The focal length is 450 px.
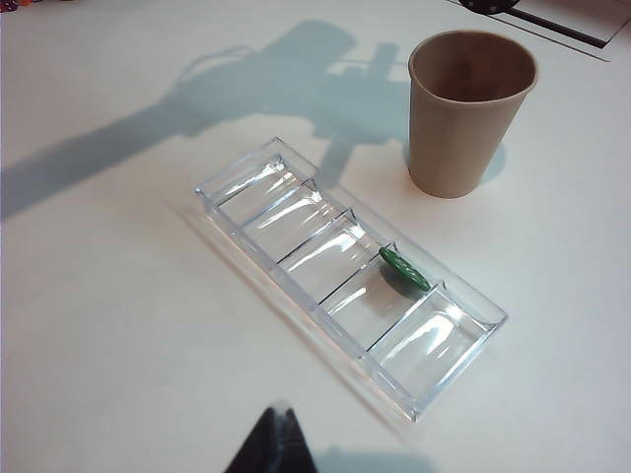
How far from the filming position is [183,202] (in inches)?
13.43

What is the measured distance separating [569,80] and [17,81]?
0.520 m

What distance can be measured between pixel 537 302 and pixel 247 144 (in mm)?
247

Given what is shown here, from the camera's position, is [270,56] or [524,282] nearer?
[524,282]

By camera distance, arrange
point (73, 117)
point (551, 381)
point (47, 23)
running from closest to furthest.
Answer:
point (551, 381), point (73, 117), point (47, 23)

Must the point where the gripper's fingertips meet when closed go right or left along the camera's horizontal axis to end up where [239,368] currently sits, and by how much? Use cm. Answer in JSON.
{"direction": "left", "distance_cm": 4.0}

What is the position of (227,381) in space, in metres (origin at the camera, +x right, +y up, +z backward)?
(-0.055, -0.085, -0.261)

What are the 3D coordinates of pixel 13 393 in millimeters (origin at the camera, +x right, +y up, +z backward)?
(-181, -93, -263)

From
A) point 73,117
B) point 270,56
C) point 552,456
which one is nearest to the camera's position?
point 552,456

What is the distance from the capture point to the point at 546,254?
0.984 feet

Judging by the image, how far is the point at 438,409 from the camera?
0.247 metres

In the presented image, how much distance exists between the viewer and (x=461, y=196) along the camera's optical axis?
0.332 metres

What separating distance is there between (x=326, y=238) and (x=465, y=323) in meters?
0.107

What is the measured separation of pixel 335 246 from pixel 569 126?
0.731ft

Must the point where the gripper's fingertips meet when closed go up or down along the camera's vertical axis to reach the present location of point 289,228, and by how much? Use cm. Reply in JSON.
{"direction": "up", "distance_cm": 4.2}

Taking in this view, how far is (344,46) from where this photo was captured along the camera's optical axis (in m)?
0.447

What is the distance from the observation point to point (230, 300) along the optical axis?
292 millimetres

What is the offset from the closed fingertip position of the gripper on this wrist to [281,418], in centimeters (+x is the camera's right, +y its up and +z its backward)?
(-1.3, -6.4, -15.3)

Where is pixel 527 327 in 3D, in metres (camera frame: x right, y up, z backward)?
(0.125, -0.056, -0.272)

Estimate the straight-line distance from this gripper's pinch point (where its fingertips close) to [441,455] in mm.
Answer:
174

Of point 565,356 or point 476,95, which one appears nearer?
point 565,356

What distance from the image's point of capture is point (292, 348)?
0.271 metres

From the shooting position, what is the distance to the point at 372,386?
0.256m

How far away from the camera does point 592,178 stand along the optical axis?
1.102 feet

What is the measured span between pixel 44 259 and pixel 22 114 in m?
0.176

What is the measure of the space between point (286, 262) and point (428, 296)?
96 mm

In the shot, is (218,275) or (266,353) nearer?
(266,353)
